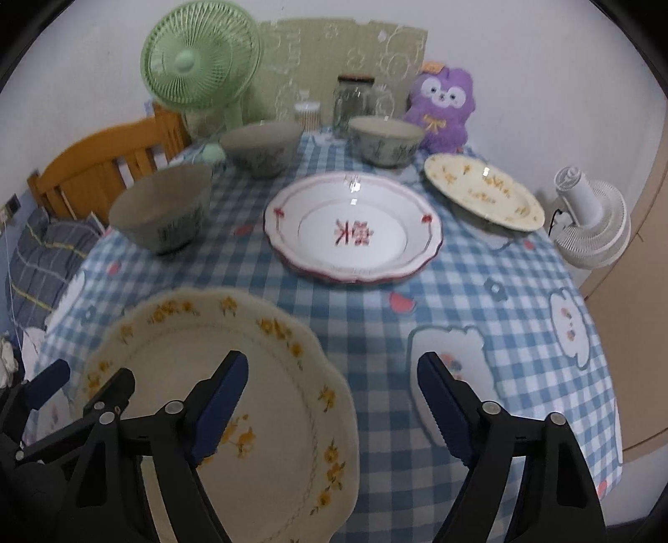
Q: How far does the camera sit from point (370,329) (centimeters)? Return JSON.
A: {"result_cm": 20.1}
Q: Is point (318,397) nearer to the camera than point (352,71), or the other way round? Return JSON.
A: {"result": "point (318,397)"}
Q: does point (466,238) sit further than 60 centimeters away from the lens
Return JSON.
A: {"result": false}
